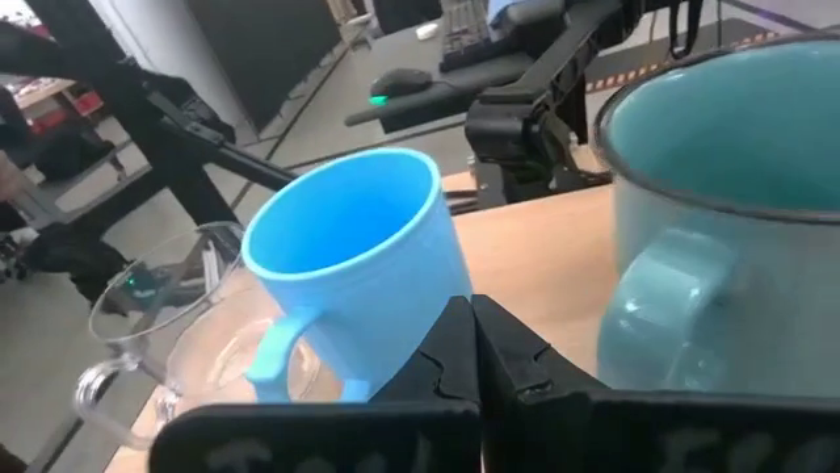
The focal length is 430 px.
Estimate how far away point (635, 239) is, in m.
0.136
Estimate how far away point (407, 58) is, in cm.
92.5
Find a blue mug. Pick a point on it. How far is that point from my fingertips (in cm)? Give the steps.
Where the fingertips would meet: at (462, 310), depth ≈ 10.9 cm
Blue mug: at (362, 289), depth ≈ 14.7 cm
Forward = object depth − fingertip depth = 14.7 − 10.9 = 3.8 cm
Right of the fingertips ≈ -3.1 cm
Down from the fingertips ≈ -0.1 cm
Distance = √(forward² + right² + down²) = √(3.8² + (-3.1)² + (-0.1)²) = 4.9 cm
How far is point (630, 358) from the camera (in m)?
0.122
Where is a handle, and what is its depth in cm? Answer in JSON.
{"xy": [654, 355], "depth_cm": 11.7}
